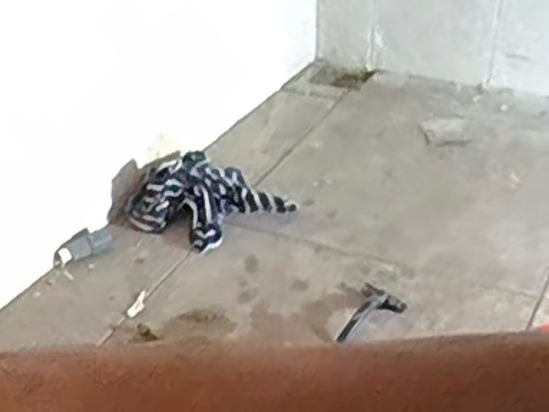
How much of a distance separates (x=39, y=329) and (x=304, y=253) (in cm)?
41.7

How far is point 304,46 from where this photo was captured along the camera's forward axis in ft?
6.02

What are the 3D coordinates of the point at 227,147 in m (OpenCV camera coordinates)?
(-0.092, -0.111, 1.576)

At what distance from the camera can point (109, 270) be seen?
1227 millimetres

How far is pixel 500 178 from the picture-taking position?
1.48 m

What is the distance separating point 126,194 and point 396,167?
479 mm

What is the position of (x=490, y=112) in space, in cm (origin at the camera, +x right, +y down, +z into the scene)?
(40.7, -17.4, 166.3)

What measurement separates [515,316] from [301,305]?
0.923 ft

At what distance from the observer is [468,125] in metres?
1.63

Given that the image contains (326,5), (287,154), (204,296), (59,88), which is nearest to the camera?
(204,296)

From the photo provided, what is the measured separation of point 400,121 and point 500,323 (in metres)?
0.58

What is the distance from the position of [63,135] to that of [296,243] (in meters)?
0.41

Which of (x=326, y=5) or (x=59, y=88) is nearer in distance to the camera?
(x=59, y=88)

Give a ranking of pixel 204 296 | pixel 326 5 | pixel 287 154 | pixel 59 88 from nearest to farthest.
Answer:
pixel 204 296 → pixel 59 88 → pixel 287 154 → pixel 326 5

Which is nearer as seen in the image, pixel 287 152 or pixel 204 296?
pixel 204 296

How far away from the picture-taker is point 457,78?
175.6 centimetres

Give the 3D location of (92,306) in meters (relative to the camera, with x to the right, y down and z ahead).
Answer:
(-0.265, 0.146, 1.166)

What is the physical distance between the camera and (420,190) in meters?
1.38

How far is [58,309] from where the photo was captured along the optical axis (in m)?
1.17

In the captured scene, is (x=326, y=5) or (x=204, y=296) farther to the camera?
(x=326, y=5)

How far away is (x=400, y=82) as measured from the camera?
5.905ft

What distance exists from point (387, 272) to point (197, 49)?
65.2 cm

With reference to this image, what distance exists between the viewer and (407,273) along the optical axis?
3.965 feet
